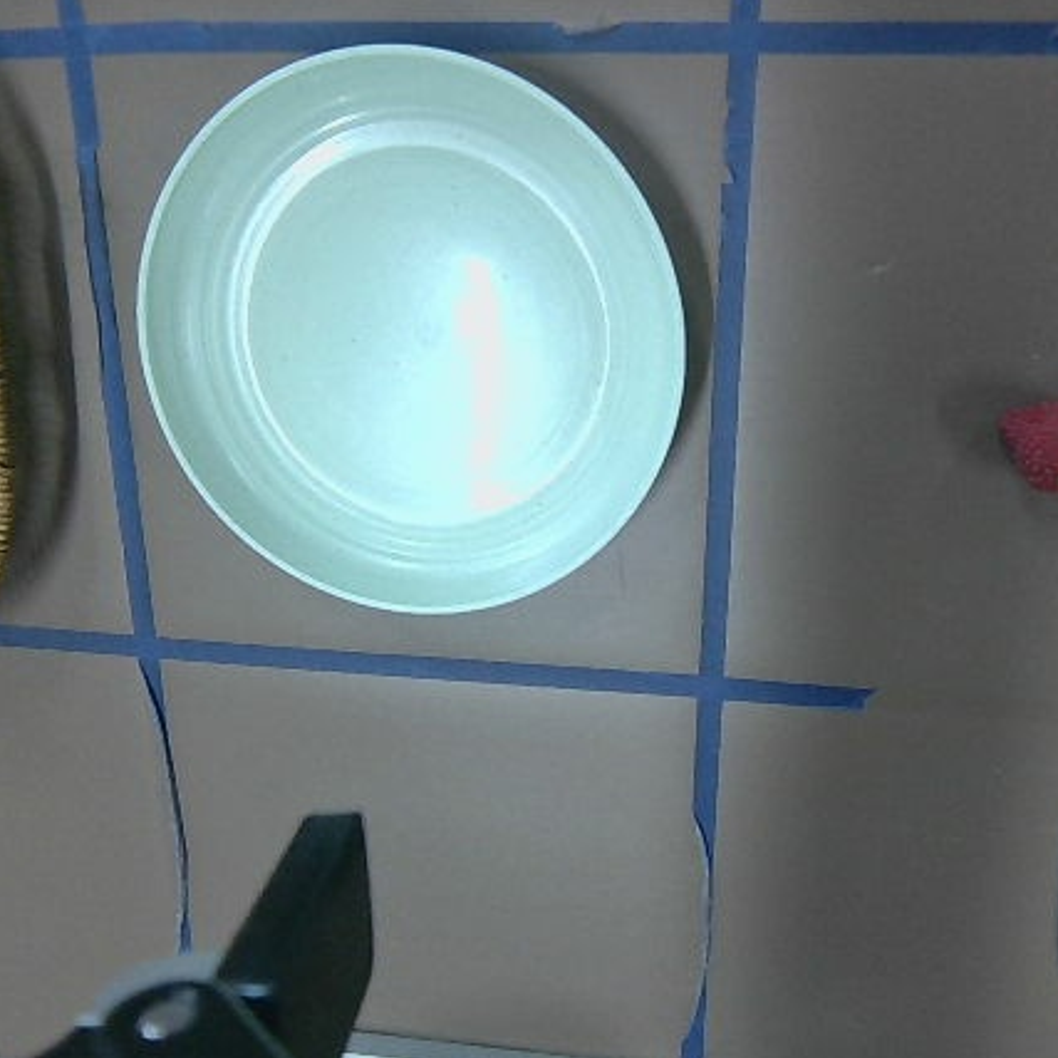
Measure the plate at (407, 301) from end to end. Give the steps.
True size ~ 19.6 cm
Opposite edges: (411, 48), (411, 610)
Size in pixels = 610 - 48 = 562 px
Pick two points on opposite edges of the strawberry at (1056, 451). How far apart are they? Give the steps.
True size ~ 3.0 cm
Opposite edges: (1056, 402), (1056, 491)
Size in pixels = 491 - 402 = 89 px
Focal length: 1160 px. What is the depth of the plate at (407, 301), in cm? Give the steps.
Distance = focal length * true size / size in pixels = 1160 * 19.6 / 562 = 40.5 cm
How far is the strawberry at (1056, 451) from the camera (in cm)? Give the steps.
Distance = focal length * true size / size in pixels = 1160 * 3.0 / 89 = 39.1 cm
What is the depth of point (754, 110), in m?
0.39
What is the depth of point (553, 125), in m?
0.38
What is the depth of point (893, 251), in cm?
39.5
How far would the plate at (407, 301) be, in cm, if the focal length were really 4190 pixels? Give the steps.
Distance = focal length * true size / size in pixels = 4190 * 19.6 / 562 = 146.1 cm
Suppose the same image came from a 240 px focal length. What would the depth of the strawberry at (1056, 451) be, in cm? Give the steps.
Distance = focal length * true size / size in pixels = 240 * 3.0 / 89 = 8.1 cm
